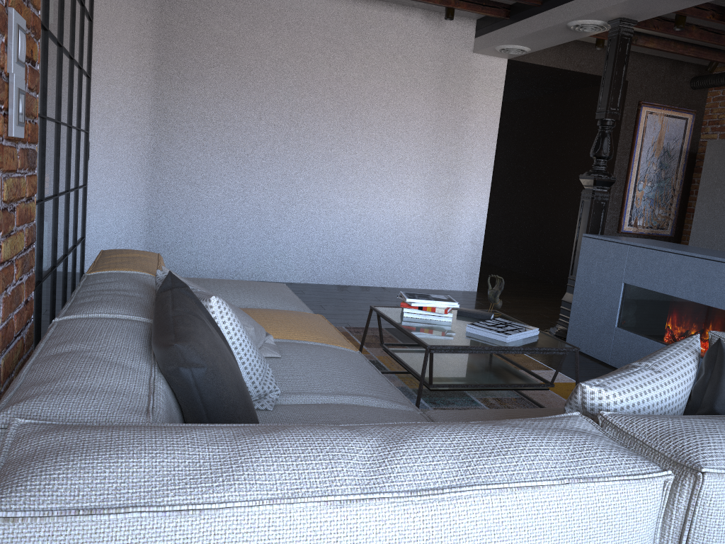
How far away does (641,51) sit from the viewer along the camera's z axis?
22.3 ft

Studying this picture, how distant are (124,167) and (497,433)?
514cm

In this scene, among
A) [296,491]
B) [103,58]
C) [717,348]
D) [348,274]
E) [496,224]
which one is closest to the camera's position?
[296,491]

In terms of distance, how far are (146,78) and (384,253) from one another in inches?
107

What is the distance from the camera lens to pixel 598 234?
4551 millimetres

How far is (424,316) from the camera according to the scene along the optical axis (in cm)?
314

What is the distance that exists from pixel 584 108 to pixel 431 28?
2506 millimetres

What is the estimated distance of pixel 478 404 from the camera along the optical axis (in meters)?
3.15

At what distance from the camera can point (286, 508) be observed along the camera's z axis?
83 centimetres

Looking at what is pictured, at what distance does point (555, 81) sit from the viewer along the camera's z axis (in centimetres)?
732

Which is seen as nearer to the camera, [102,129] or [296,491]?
[296,491]

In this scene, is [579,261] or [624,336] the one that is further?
[579,261]

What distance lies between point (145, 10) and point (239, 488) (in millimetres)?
5421

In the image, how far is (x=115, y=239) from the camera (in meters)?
5.57

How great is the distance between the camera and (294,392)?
1.89 m

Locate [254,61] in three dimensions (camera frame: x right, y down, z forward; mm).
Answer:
(-973, -1929, 5661)

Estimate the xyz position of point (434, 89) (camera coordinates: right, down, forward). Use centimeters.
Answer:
(71, -184, 621)

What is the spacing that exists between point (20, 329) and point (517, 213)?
7959mm

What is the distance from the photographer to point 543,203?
8.27 metres

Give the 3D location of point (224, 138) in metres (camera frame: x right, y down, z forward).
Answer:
(-1.25, -1.25, 5.70)

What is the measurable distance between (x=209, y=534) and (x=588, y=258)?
161 inches

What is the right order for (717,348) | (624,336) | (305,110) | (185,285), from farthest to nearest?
(305,110)
(624,336)
(185,285)
(717,348)

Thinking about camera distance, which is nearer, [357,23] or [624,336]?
[624,336]
